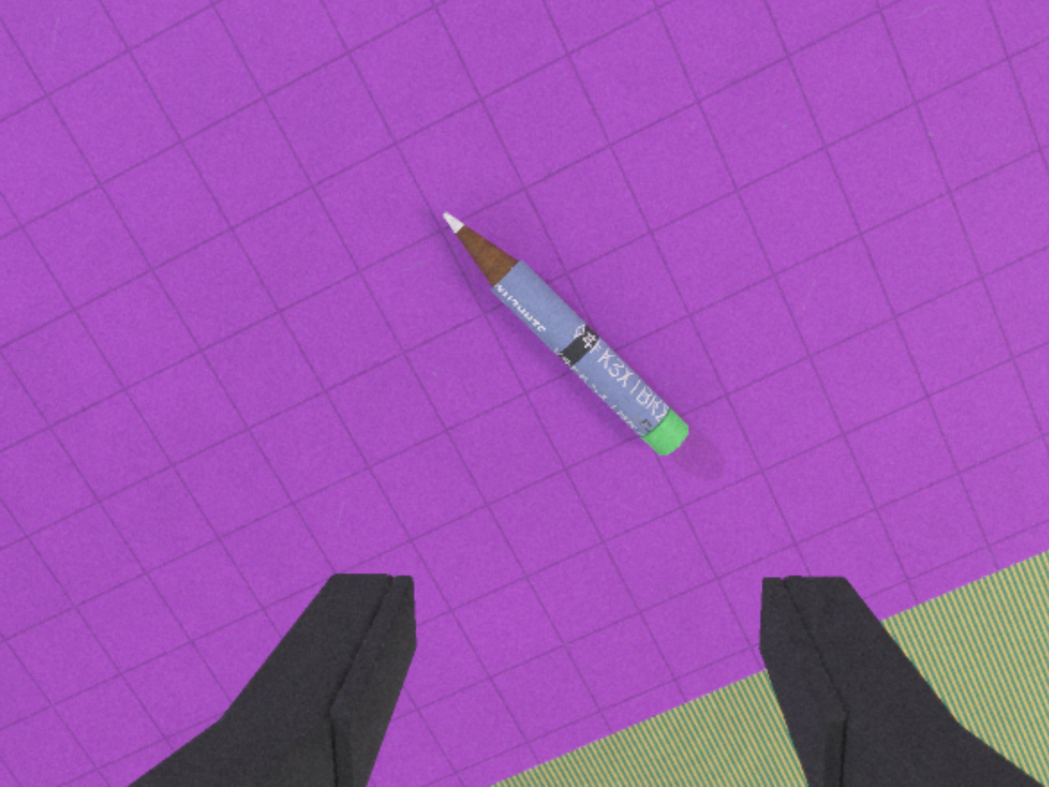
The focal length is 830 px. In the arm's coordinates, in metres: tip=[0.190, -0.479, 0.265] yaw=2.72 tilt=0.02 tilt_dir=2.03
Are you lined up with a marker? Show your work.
Marker: pixel (574, 343)
Going straight down, the gripper lands at: (580, 314)
Gap right in the image ≈ -0.002 m
Gap up in the image ≈ -0.008 m
Image right, in the arm's axes = (cos(yaw), sin(yaw)) = (cos(2.72), sin(2.72)) = (-0.912, 0.409)
Image up, in the arm's axes = (-sin(yaw), cos(yaw)) = (-0.409, -0.912)
Move = gap right * image right + gap up * image up = -0.002 * (-0.912, 0.409) + (-0.008) * (-0.409, -0.912) = (0.005, 0.006) m
New position = tip + move = (0.190, -0.479) + (0.005, 0.006) = (0.195, -0.473) m
Distance to move = sqrt(0.005^2 + 0.006^2) = 0.008 m
Lined up (within 0.02 m)? 0.008 < 0.02, so yes
